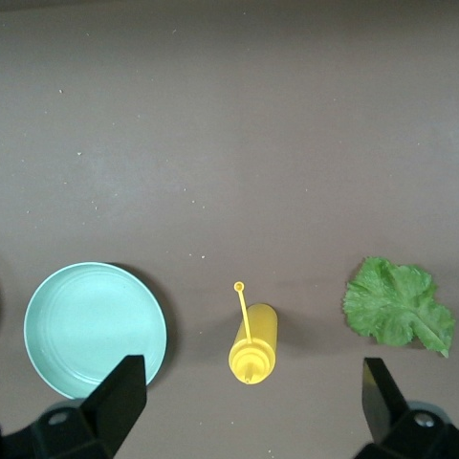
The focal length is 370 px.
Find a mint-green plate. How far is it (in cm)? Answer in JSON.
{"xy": [92, 316], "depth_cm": 52.0}
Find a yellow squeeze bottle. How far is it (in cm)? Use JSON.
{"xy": [253, 349], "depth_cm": 36.6}
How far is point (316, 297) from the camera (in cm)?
51.0
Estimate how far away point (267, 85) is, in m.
0.492
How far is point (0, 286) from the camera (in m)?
0.528
